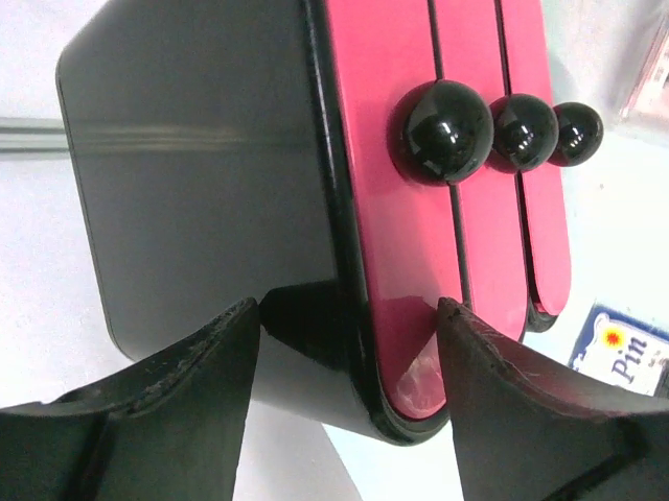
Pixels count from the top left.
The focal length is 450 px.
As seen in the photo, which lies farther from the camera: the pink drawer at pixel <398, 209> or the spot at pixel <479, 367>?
the pink drawer at pixel <398, 209>
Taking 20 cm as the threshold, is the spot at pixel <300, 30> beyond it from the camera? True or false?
false
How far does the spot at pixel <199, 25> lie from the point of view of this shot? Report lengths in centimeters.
14.6 cm
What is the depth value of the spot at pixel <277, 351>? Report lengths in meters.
0.148 m
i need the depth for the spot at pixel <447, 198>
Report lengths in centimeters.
14.8 cm
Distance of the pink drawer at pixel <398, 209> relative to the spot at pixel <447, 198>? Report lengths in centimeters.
2.7 cm
